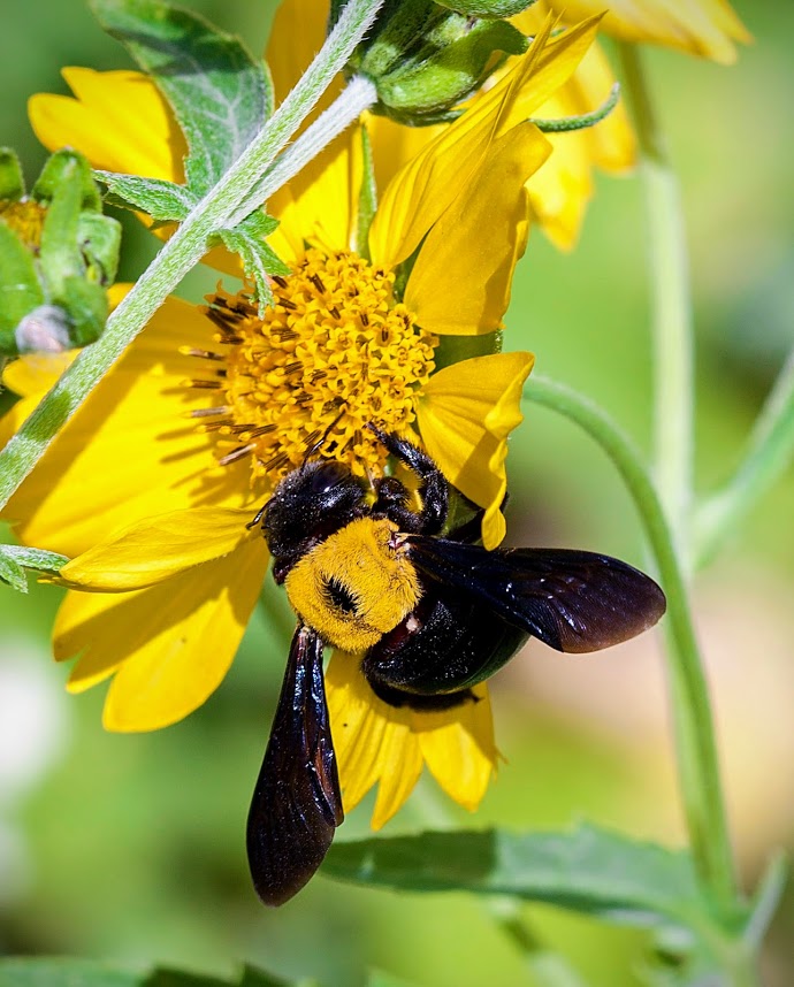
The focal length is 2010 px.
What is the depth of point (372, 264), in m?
0.153
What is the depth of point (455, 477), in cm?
14.6
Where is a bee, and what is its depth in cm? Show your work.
Position in the image: (402, 628)
Edge pixels: (246, 839), (560, 549)
Apparent size = √((560 − 246)² + (839 − 549)²) = 427 px
Real size ≈ 3.1 cm
Depth = focal length × real size ÷ apparent size = 2010 × 3.1 ÷ 427 = 14.6 cm
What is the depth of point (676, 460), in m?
0.185
